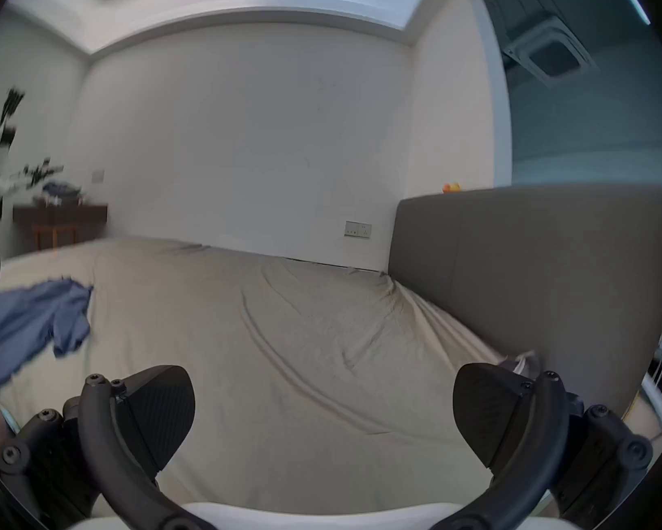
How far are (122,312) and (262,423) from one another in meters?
0.473

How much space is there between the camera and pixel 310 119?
1.318 m

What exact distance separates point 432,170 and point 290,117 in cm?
96.0

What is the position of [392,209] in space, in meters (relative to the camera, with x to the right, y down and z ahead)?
(0.424, -0.372, 1.506)

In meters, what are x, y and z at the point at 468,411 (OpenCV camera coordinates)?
(0.055, 0.058, 0.069)

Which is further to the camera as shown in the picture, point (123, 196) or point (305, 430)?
point (123, 196)

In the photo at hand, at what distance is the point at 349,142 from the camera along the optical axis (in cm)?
138.3

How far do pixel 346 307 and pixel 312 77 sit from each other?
1521 millimetres

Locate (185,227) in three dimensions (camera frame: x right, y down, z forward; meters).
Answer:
(-0.991, -0.251, 1.358)

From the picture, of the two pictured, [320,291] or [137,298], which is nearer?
[137,298]

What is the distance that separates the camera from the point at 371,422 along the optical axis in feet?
1.012

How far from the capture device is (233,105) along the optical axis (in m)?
1.225

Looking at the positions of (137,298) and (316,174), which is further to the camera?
(316,174)

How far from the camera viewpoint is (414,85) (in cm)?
130.1

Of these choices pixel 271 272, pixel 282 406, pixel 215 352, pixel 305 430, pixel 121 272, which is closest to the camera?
pixel 305 430

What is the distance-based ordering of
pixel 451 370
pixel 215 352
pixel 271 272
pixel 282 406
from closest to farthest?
pixel 282 406 < pixel 215 352 < pixel 451 370 < pixel 271 272

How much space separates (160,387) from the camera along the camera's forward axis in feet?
0.196

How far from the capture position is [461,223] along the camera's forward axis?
0.781m

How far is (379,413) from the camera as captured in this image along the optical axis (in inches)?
12.98

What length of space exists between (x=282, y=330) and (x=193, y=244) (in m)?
1.178

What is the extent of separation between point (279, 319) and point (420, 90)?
1661mm

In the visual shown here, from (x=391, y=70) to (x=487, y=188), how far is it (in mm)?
1365

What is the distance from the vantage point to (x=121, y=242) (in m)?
1.060
